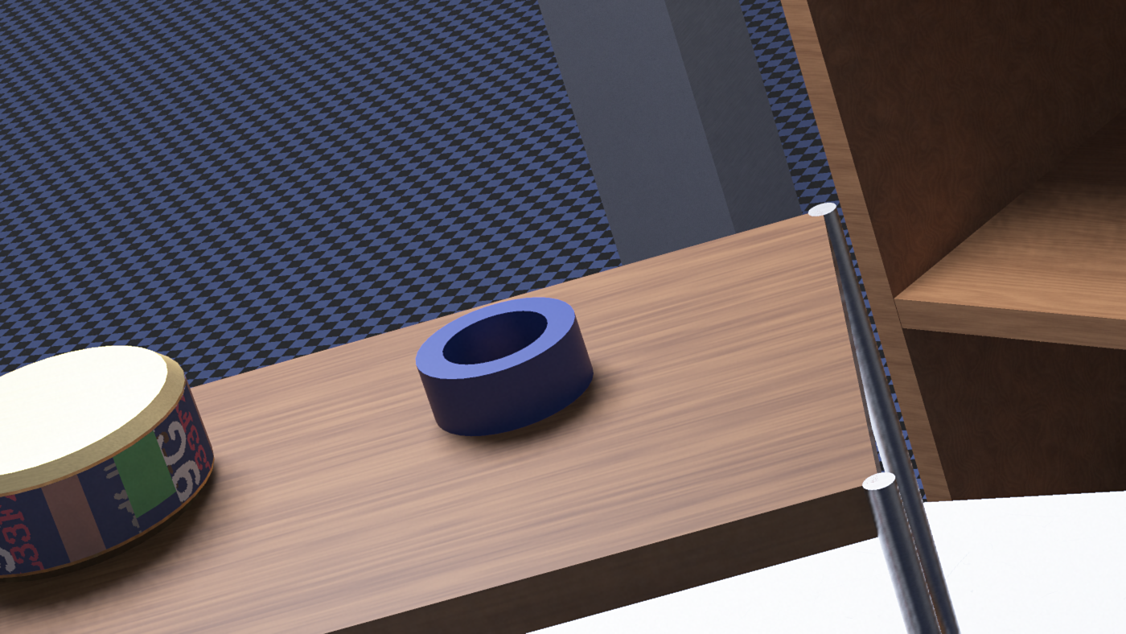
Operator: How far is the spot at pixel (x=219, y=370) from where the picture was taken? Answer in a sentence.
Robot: The camera is 4.31 m from the spot at pixel (x=219, y=370).
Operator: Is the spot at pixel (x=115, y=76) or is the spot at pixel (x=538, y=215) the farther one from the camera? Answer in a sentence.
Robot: That would be the spot at pixel (x=115, y=76).
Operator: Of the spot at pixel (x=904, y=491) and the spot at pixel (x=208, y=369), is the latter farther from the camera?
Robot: yes
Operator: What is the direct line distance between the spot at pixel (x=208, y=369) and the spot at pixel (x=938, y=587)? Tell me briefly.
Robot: 3.12 m
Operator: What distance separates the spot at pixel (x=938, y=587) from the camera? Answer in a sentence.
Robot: That's 1.24 m.
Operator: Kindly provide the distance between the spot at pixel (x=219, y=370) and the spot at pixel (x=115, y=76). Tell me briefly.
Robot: About 1.14 m, straight-line.
